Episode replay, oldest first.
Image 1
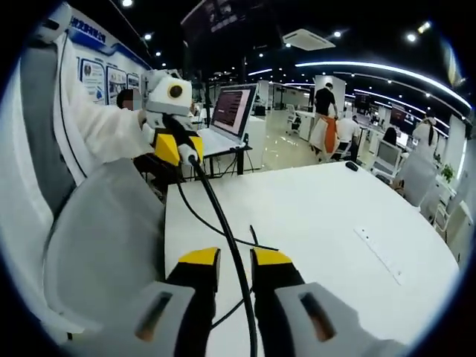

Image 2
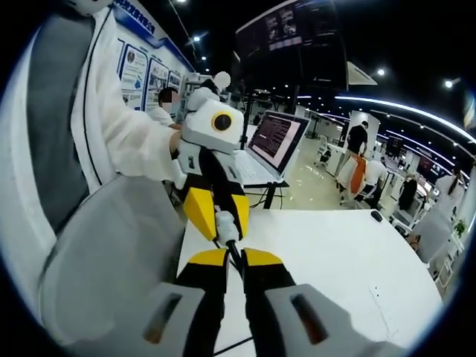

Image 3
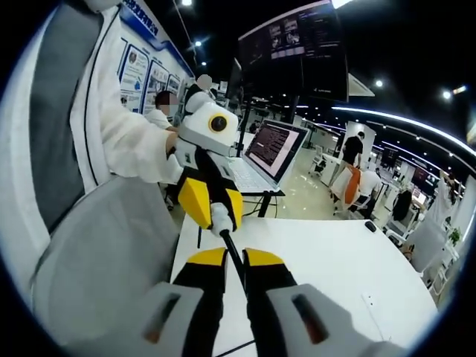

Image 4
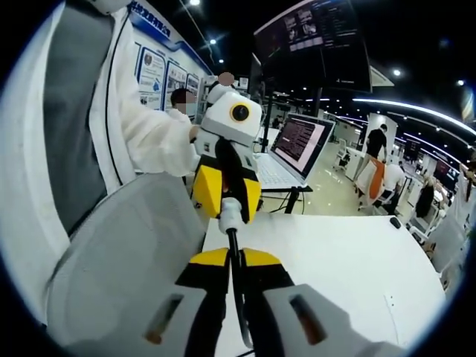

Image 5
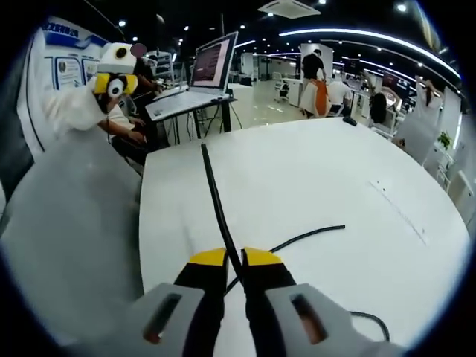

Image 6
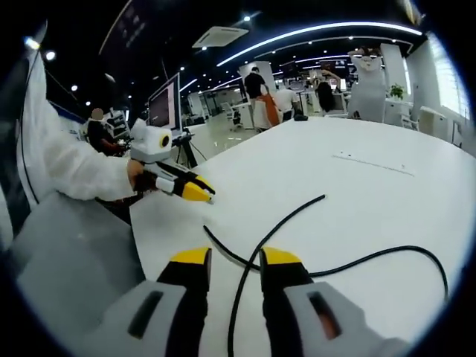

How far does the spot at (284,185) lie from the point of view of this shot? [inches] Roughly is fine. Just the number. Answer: 14
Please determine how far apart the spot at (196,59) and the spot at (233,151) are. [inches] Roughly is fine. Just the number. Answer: 189
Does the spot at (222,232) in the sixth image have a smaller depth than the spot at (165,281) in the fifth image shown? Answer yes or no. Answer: No.
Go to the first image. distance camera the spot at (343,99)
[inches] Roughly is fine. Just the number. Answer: 174
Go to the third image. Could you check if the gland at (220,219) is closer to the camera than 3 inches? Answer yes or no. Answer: No.
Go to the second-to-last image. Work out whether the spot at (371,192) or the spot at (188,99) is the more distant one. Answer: spot at (188,99)
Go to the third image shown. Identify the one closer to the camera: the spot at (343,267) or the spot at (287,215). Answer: spot at (343,267)
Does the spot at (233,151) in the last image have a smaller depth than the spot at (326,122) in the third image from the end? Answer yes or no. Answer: No.
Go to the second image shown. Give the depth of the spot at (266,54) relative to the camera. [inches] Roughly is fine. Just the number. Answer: 19
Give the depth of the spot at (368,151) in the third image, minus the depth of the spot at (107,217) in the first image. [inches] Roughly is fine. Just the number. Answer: 158
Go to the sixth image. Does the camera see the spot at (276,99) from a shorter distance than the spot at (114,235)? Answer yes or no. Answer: No.
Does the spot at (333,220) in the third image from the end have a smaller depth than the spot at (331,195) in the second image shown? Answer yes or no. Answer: Yes.
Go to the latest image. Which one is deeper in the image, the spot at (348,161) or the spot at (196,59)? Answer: spot at (196,59)
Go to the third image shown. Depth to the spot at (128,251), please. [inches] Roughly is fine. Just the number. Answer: 9
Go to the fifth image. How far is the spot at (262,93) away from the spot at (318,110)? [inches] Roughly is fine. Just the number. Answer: 114
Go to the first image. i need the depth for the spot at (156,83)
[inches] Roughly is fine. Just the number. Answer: 8
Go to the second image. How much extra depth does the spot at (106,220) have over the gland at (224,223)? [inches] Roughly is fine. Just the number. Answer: 3
